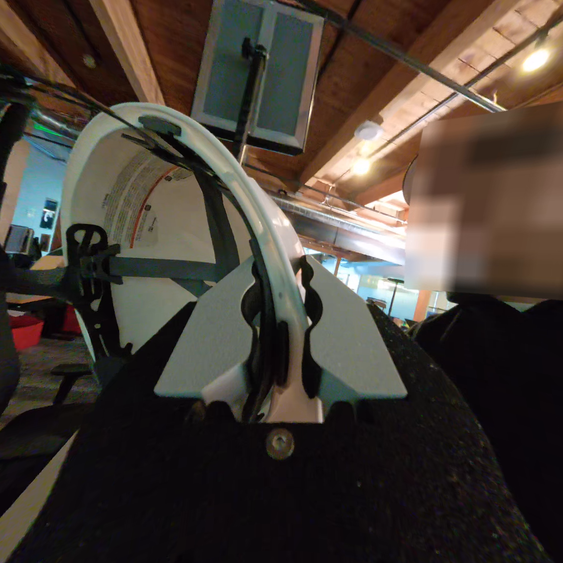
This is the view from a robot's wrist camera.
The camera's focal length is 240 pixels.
(1) Range to the spot at (x=347, y=37) in centimetres?
Solution: approximately 202 cm
(2) Need depth of the spot at (x=71, y=354) from the camera. Report lengths in centimetres.
Solution: approximately 259 cm
(3) What's the depth of the spot at (x=78, y=418) in this frame in centimetres?
Solution: approximately 108 cm
(4) Less than 6 cm from the camera: is that where the spot at (x=261, y=281) is?
Solution: no
(5) How far does the camera sit from the spot at (x=30, y=130) in centimetres?
Solution: approximately 479 cm
